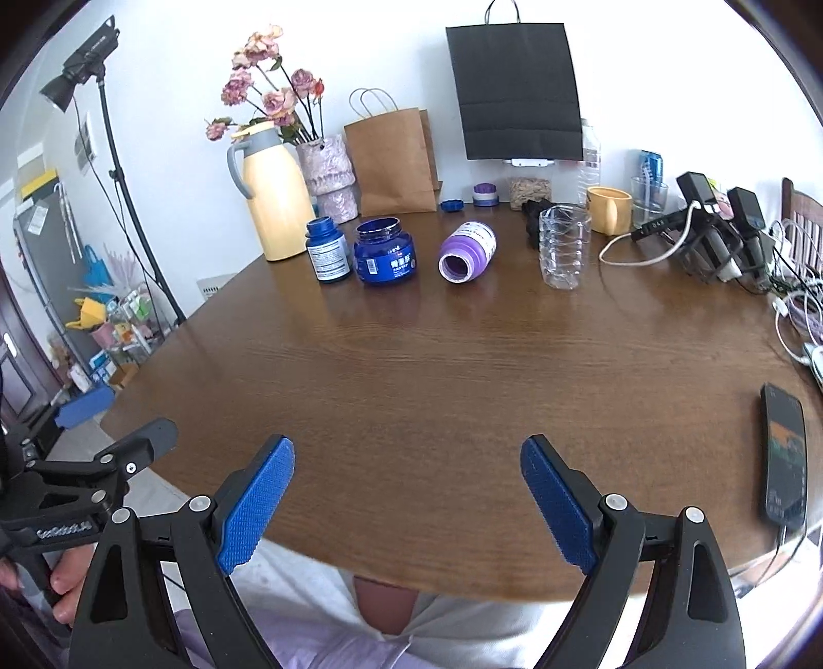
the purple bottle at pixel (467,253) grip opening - 2.4 inches
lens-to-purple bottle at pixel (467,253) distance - 14.5 inches
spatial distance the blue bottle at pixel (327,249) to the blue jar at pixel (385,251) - 4.0 inches
